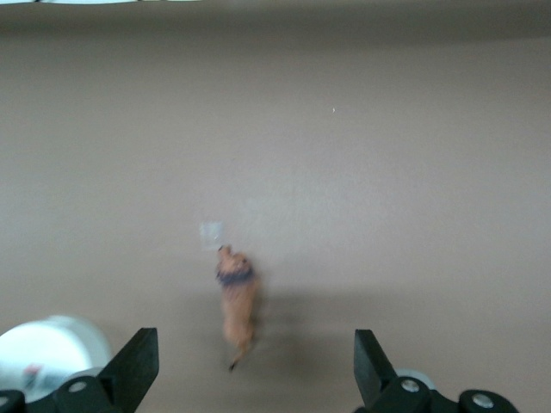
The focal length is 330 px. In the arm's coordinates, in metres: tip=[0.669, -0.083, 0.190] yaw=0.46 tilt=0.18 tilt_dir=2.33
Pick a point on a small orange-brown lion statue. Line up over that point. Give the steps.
Small orange-brown lion statue: at (237, 301)
Spot straight below the gripper: (279, 282)
Error right in the picture ≈ -0.037 m
Error up in the picture ≈ -0.010 m
Picture right, in the arm's axes = (cos(yaw), sin(yaw)) = (cos(0.46), sin(0.46)) = (0.896, 0.444)
Picture up, in the arm's axes = (-sin(yaw), cos(yaw)) = (-0.444, 0.896)
Move = error right × picture right + error up × picture up = -0.037 × (0.896, 0.444) + (-0.010) × (-0.444, 0.896) = (-0.029, -0.025) m
Target = tip + move = (0.669, -0.083) + (-0.029, -0.025) = (0.640, -0.108) m
Distance to move = √((-0.029)² + (-0.025)²) = 0.038 m
Lined up to begin with (within 0.02 m)? 0.038 ≥ 0.02, so no
